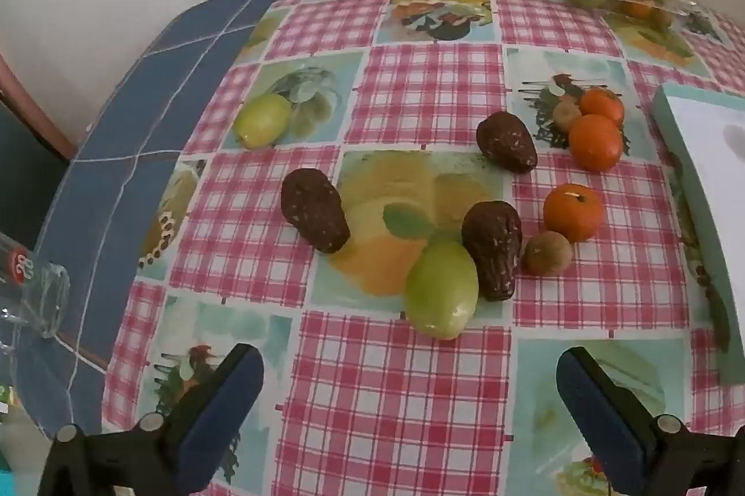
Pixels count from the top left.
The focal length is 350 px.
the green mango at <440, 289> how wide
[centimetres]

The green mango at <440, 289>: about 3.7 cm.

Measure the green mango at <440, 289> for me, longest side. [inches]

2.0 in or so.

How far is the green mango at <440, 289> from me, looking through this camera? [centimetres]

It's 17.0 cm away.

